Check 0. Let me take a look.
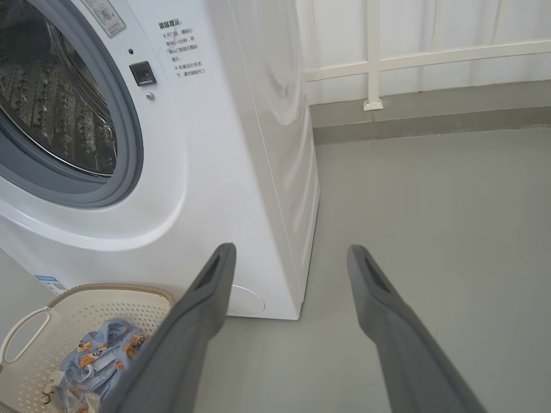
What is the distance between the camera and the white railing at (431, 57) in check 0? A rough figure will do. Looking through the camera, the white railing at (431, 57) in check 0 is about 87 centimeters away.
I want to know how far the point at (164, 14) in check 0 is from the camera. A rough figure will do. The camera sees the point at (164, 14) in check 0 at a depth of 23 centimeters.
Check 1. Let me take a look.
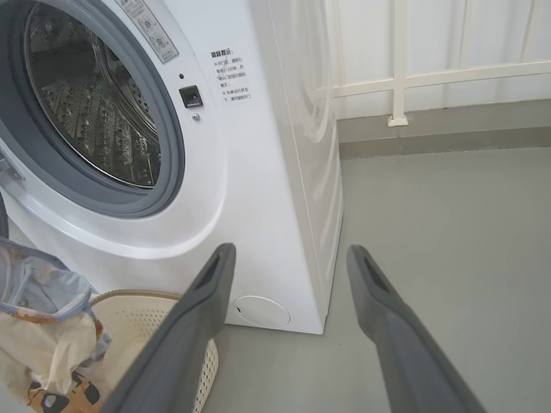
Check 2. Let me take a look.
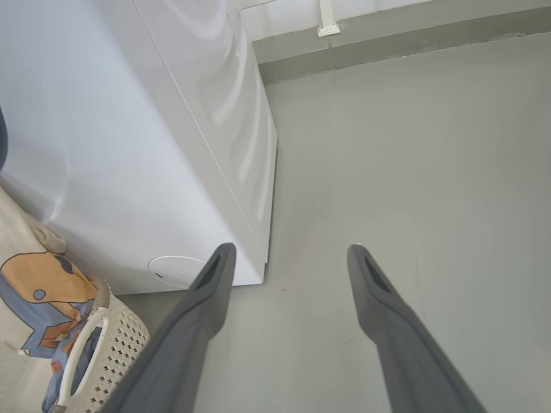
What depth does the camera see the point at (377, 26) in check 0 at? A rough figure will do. The point at (377, 26) in check 0 sits 83 centimeters from the camera.
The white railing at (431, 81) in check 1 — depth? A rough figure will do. Relative to the camera, the white railing at (431, 81) in check 1 sits at a depth of 90 centimeters.
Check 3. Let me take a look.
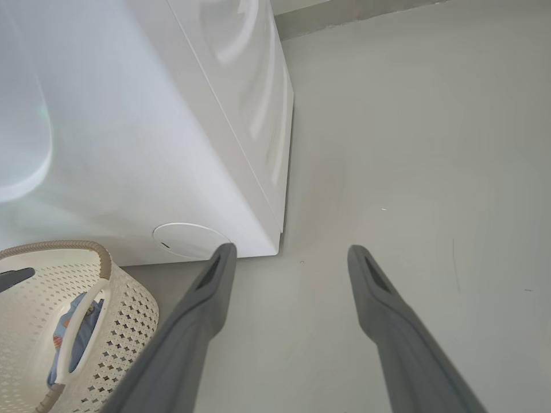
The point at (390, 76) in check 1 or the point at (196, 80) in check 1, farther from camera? Measured from the camera, the farther of the point at (390, 76) in check 1 and the point at (196, 80) in check 1 is the point at (390, 76) in check 1.
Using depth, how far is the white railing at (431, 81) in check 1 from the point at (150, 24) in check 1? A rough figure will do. In the real scene, the white railing at (431, 81) in check 1 and the point at (150, 24) in check 1 are separated by 92 centimeters, point to point.
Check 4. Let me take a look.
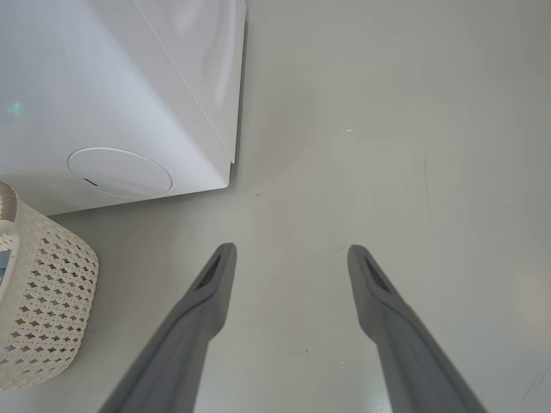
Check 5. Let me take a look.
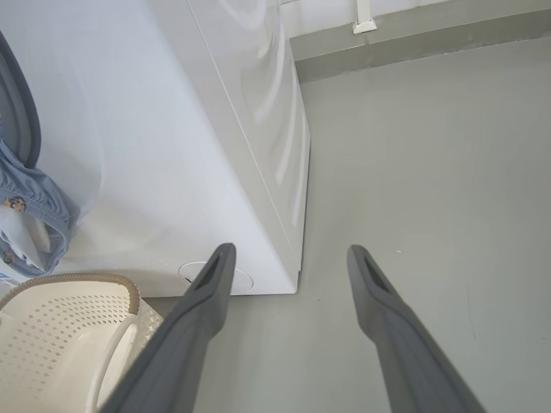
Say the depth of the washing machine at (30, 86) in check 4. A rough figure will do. The washing machine at (30, 86) in check 4 sits 20 centimeters from the camera.
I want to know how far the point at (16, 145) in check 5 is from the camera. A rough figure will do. The distance between the lens and the point at (16, 145) in check 5 is 26 centimeters.
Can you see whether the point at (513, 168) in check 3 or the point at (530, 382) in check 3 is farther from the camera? In terms of distance to the camera, between the point at (513, 168) in check 3 and the point at (530, 382) in check 3 the larger belongs to the point at (513, 168) in check 3.
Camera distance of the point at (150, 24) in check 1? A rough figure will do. The camera is separated from the point at (150, 24) in check 1 by 27 centimeters.
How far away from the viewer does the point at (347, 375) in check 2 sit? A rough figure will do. The depth of the point at (347, 375) in check 2 is 34 centimeters.
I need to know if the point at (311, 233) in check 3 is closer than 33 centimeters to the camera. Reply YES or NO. NO.
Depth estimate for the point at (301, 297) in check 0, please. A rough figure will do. Looking through the camera, the point at (301, 297) in check 0 is about 51 centimeters away.
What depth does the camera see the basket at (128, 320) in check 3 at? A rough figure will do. As far as I can tell, the basket at (128, 320) in check 3 is 35 centimeters from the camera.
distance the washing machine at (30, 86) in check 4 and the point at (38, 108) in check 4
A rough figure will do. The direct distance between the washing machine at (30, 86) in check 4 and the point at (38, 108) in check 4 works out to 2 centimeters.
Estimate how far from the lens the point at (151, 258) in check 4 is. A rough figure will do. From the lens, the point at (151, 258) in check 4 is about 36 centimeters away.
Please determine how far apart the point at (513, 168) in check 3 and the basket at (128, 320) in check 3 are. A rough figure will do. The point at (513, 168) in check 3 and the basket at (128, 320) in check 3 sit about 56 centimeters from each other.
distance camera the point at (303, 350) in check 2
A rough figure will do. From the lens, the point at (303, 350) in check 2 is about 38 centimeters away.
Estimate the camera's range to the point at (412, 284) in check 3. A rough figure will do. The picture puts the point at (412, 284) in check 3 at a depth of 34 centimeters.
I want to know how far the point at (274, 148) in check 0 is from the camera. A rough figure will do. Along the camera's viewing axis, the point at (274, 148) in check 0 is 37 centimeters out.
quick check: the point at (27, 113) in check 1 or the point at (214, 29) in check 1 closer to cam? Of the point at (27, 113) in check 1 and the point at (214, 29) in check 1, nearest the camera position is the point at (214, 29) in check 1.
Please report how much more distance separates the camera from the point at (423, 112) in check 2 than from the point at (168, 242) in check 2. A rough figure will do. The depth gap between the point at (168, 242) in check 2 and the farther point at (423, 112) in check 2 is 27 centimeters.
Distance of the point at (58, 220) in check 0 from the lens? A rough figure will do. In camera coordinates, the point at (58, 220) in check 0 has a depth of 48 centimeters.
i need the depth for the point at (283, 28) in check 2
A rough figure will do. The depth of the point at (283, 28) in check 2 is 90 centimeters.
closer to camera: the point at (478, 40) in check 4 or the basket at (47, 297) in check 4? For the point at (478, 40) in check 4 versus the basket at (47, 297) in check 4, closer to the camera is the basket at (47, 297) in check 4.
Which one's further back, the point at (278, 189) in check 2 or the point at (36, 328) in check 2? Ranking the point at (278, 189) in check 2 and the point at (36, 328) in check 2 by depth, the farther comes out as the point at (278, 189) in check 2.
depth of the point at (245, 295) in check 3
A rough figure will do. The picture puts the point at (245, 295) in check 3 at a depth of 40 centimeters.
